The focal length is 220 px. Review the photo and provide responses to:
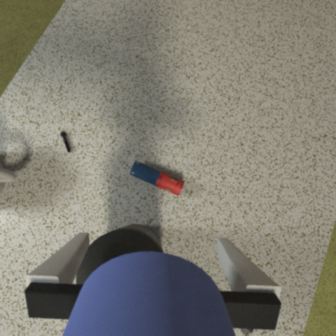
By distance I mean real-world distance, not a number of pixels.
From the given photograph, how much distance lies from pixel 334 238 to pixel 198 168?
2.936 ft

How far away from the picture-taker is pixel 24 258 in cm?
26.2

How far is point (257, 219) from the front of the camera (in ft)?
0.97

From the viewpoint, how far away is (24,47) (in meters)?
1.00

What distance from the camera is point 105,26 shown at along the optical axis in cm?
34.5

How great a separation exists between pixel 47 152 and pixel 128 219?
14.9 centimetres

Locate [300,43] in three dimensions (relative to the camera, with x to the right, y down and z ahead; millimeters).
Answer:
(204, -194, 360)

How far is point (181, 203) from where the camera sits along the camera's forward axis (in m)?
0.29

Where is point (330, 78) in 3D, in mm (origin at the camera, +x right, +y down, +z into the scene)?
(241, -135, 350)

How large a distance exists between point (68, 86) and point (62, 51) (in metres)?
0.06

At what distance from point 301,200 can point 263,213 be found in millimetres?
54

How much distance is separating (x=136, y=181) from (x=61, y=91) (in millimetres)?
180

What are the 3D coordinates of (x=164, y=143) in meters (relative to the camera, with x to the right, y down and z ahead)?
(-0.006, -0.035, 0.309)

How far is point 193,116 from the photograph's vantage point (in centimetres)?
32.1

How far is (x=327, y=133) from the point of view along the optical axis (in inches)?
12.98

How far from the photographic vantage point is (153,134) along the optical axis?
0.31m

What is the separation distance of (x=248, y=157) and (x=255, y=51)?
172 mm

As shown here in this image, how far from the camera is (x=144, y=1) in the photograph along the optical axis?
1.182 feet
